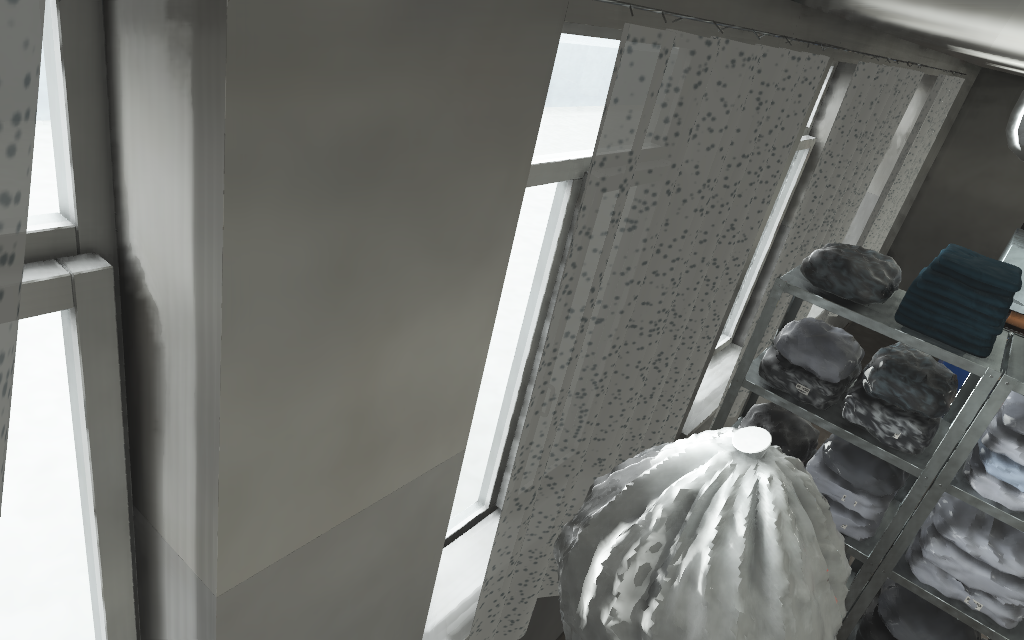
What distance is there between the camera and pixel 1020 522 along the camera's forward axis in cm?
219.9

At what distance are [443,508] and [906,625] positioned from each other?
2.079 meters

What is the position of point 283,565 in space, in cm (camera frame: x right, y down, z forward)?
(-38.2, 41.1, 114.0)

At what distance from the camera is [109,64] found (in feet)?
2.714

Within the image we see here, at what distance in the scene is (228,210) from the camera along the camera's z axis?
759mm

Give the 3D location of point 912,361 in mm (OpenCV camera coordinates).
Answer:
(1467, 152, 2497)

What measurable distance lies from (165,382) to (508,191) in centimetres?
61.0

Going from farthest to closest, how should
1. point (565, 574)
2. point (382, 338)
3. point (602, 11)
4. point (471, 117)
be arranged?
point (565, 574), point (602, 11), point (382, 338), point (471, 117)

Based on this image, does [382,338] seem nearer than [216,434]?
No

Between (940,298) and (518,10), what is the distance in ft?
6.260

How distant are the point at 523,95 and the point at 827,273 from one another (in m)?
1.738

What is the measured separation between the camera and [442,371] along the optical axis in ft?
4.141

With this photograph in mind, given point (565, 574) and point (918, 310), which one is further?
point (918, 310)

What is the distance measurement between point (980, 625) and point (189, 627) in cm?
253.0

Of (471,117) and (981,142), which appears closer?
(471,117)

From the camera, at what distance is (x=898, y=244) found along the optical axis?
7.001 metres

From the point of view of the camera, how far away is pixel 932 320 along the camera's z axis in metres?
2.261

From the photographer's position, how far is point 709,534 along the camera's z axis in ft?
4.978

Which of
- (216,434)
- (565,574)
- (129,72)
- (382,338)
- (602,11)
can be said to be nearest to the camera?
(129,72)

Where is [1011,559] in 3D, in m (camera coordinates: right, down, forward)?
(1.687, 0.809, 2.302)

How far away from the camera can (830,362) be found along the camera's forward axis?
2.486m

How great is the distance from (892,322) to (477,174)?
1856 mm

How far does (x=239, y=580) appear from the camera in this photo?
106.6 cm
